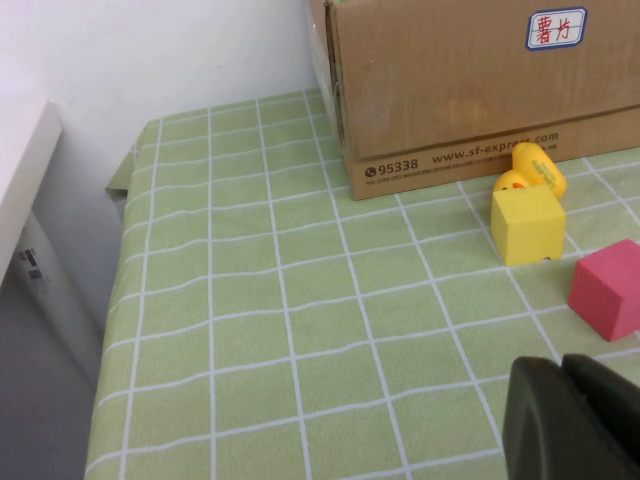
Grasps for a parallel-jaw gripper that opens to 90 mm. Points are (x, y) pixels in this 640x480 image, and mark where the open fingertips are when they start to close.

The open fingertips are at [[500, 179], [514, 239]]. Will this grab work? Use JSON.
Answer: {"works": false, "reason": "finger_hits_object"}

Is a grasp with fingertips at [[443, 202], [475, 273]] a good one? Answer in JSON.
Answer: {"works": false, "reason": "misses"}

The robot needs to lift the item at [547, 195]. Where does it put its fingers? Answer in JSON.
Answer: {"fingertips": [[479, 241], [568, 231]]}

